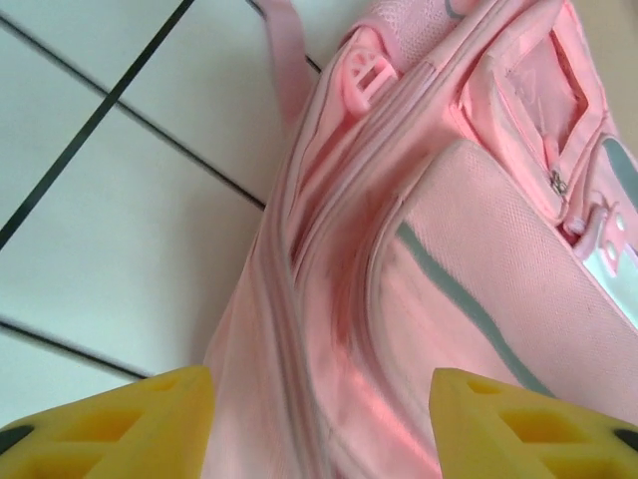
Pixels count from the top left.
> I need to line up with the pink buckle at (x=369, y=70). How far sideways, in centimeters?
About 2.3 centimeters to the right.
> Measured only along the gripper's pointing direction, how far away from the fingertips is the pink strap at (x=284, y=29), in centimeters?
Estimated 18.9 centimeters.
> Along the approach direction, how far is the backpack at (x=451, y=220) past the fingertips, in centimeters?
10.3 centimeters from the fingertips.
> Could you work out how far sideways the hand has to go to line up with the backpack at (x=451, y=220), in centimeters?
From here, 6.1 centimeters to the right.
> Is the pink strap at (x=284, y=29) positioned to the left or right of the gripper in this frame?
Pretty sure it's left.
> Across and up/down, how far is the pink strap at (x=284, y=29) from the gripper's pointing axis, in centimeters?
Move 2.1 centimeters to the left and 8.1 centimeters up.
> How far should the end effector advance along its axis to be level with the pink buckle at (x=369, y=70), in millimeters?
Looks like 140 millimeters.
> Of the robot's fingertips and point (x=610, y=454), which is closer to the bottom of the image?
Point (x=610, y=454) is nearer the bottom of the image than the robot's fingertips.
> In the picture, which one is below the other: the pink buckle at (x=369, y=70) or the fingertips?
The fingertips appear below the pink buckle at (x=369, y=70) in the picture.
